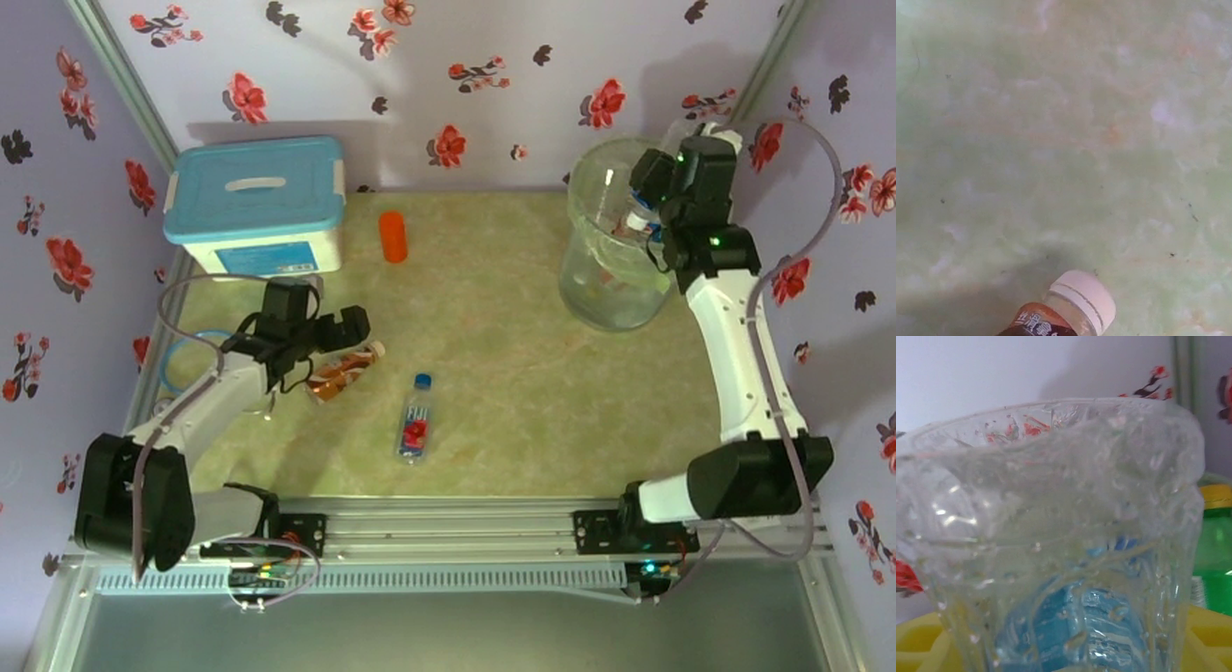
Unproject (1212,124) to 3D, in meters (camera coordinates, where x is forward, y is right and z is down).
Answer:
(0.286, 0.100, -0.029)

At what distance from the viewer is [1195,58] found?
0.295m

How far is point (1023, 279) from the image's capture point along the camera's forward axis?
0.203 metres

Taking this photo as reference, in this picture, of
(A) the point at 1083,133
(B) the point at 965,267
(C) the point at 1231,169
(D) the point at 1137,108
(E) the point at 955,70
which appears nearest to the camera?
(B) the point at 965,267

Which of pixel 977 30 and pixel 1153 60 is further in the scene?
pixel 1153 60

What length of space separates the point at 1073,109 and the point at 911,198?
0.106 m

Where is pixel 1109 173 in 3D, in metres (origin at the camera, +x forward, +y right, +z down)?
(0.241, 0.026, 0.004)

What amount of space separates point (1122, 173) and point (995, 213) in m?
0.082

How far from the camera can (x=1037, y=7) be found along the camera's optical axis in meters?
0.248

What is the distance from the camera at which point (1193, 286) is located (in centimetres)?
24.6

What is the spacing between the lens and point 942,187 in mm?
197

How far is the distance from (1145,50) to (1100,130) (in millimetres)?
71

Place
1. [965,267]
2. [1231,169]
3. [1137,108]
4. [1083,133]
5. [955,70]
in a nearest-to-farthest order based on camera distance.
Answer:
[965,267] → [955,70] → [1083,133] → [1137,108] → [1231,169]

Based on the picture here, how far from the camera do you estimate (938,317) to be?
18.1 cm

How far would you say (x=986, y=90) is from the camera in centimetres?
22.0

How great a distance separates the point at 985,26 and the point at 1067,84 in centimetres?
5.7

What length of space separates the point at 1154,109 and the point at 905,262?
0.176 metres

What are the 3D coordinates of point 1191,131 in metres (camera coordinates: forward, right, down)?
(0.276, 0.083, -0.023)

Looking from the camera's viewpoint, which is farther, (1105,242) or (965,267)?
(1105,242)

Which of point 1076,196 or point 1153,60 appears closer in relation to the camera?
point 1076,196

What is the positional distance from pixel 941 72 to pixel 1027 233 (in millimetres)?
96

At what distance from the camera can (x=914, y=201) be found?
189 millimetres

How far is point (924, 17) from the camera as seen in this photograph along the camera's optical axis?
21.5cm
